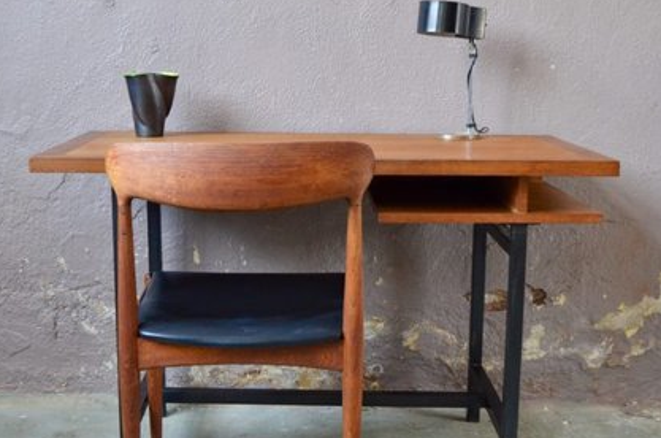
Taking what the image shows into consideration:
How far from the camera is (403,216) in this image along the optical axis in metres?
1.94

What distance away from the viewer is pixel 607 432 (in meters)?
2.53

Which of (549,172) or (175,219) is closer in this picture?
(549,172)

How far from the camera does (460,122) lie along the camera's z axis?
101 inches

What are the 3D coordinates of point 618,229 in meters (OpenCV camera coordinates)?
(0.83, 0.03, 2.64)

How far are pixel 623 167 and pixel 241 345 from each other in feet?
4.46

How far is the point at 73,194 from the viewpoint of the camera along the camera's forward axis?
2604mm

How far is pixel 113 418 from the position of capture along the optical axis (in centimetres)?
253

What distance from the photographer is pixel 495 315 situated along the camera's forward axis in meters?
2.68

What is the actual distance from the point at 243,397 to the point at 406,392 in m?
0.44

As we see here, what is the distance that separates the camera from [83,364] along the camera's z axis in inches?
106

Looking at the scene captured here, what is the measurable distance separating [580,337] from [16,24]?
6.10 feet

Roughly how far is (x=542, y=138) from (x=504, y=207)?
0.49 m

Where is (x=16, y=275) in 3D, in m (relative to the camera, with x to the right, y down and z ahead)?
(-0.93, 0.17, 2.64)

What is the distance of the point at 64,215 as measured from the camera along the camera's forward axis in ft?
8.57

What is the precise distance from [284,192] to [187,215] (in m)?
0.99

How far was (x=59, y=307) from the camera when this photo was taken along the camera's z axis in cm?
266

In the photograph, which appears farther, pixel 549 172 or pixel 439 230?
pixel 439 230

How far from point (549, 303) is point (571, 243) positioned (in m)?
0.19

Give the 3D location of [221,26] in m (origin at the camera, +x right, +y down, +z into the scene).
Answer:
(-0.30, -0.53, 2.51)

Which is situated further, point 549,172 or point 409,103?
point 409,103
